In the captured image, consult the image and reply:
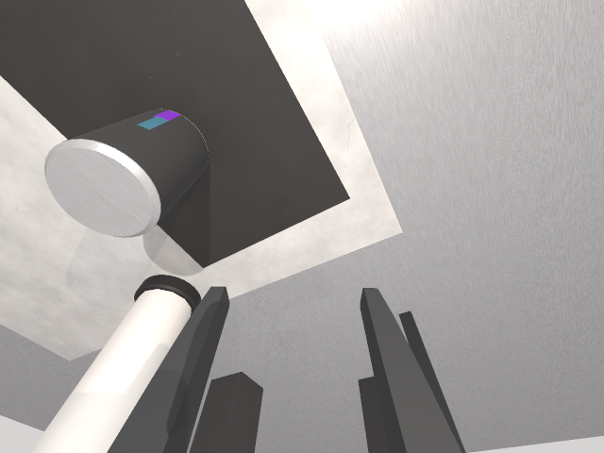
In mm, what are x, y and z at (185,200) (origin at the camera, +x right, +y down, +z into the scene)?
(-135, -30, 299)

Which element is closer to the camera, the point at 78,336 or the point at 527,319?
the point at 78,336

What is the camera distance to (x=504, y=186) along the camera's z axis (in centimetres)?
120.6

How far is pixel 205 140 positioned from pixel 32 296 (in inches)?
16.03

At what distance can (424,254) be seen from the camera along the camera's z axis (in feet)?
4.744

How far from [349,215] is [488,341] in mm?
2209

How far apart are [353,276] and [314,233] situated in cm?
130.1

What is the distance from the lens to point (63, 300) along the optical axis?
0.408 m

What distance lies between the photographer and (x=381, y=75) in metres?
0.974

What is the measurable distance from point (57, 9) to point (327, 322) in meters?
1.851

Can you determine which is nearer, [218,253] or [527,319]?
[218,253]

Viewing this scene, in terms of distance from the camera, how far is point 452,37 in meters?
0.903

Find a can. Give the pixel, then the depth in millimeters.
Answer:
(126, 172), 163 millimeters

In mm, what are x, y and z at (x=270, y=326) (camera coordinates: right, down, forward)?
(-227, 715, 1853)

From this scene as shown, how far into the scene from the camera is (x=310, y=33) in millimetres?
210

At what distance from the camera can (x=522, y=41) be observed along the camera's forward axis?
903mm

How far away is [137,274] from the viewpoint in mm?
370

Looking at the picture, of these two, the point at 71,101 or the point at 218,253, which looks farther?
the point at 218,253
